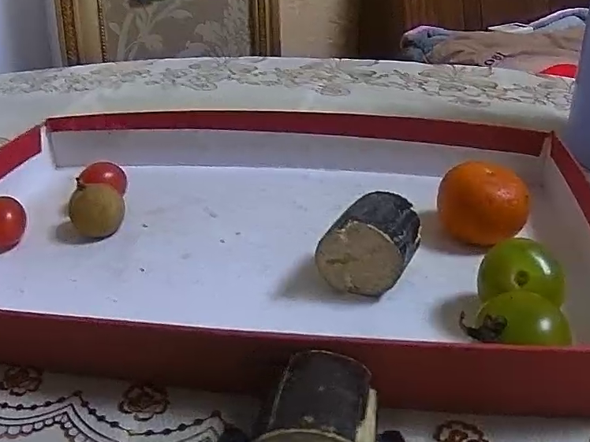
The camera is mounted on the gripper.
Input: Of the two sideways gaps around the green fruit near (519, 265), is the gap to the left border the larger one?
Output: yes
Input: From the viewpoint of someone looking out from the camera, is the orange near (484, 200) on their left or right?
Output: right
